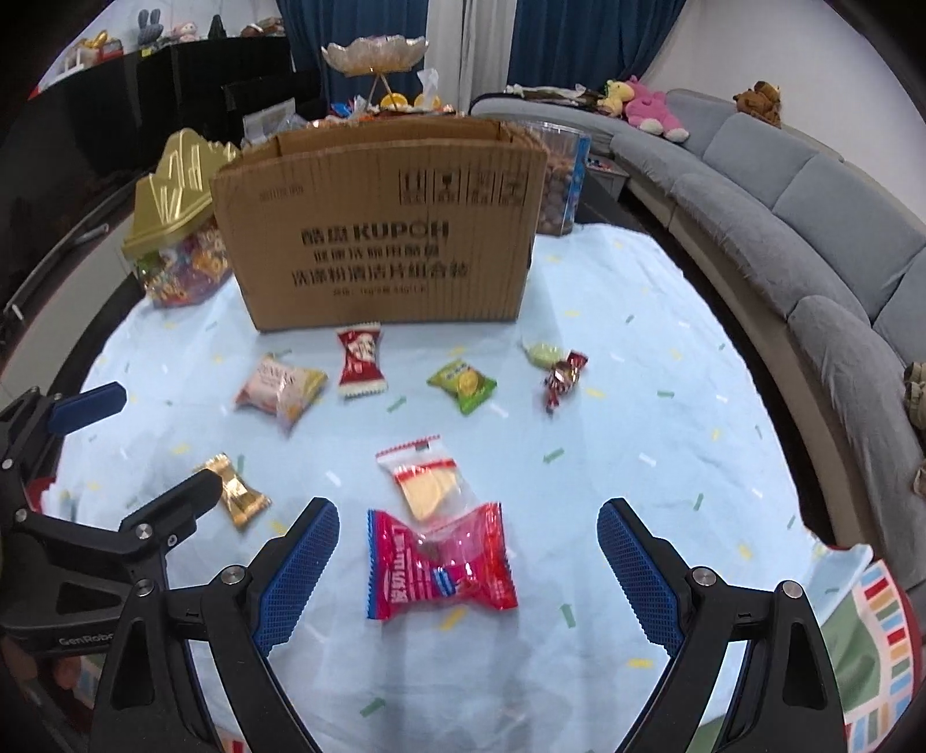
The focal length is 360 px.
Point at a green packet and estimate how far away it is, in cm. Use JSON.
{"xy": [458, 377], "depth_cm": 24.0}
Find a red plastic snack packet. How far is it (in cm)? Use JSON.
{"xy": [461, 560], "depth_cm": 15.7}
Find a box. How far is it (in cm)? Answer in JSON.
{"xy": [397, 218], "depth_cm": 21.0}
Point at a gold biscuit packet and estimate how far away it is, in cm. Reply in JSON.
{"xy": [242, 503], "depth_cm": 18.2}
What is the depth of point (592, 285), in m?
0.35
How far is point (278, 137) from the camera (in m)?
0.24
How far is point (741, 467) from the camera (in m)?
0.22
